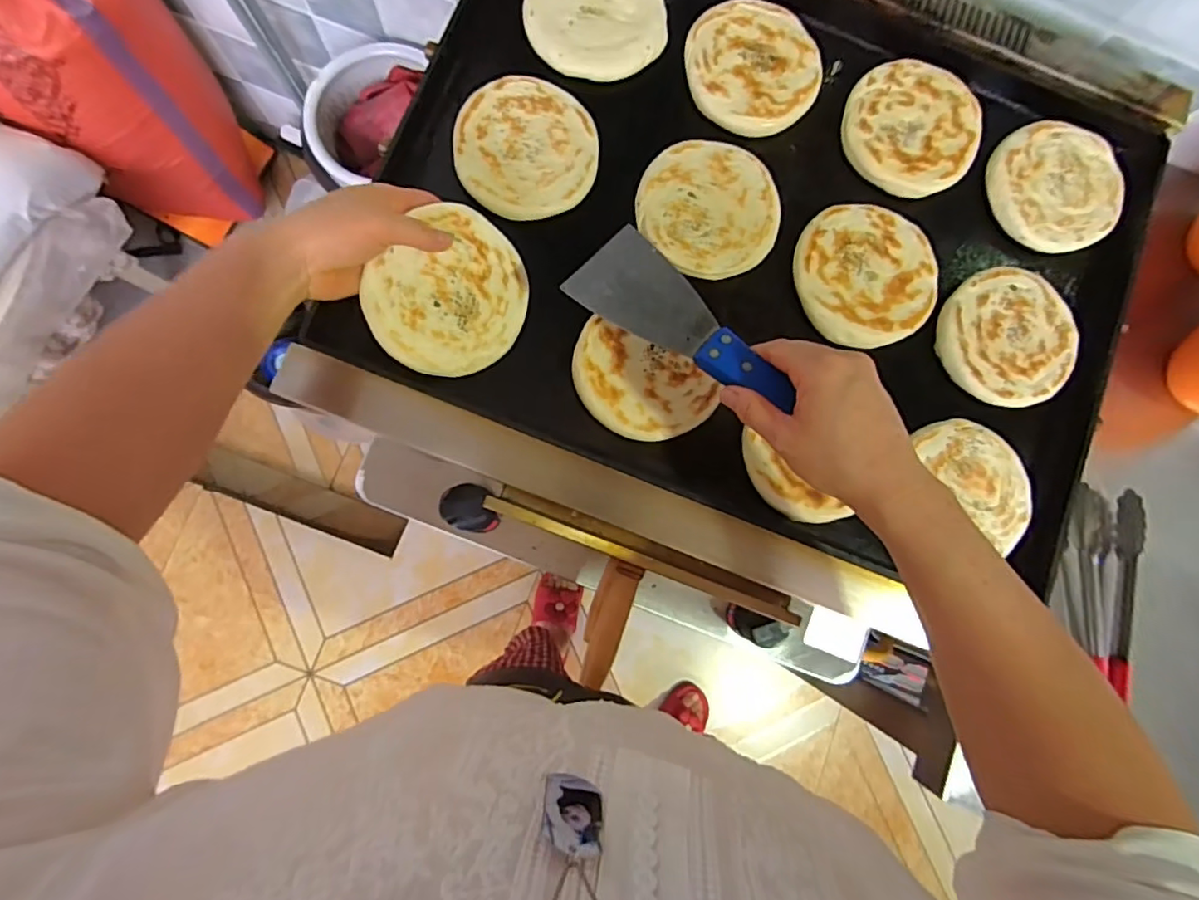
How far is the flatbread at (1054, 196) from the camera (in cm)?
53.9
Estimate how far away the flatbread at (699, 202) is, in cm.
51.2
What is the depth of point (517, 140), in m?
0.505
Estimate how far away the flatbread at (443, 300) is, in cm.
45.9
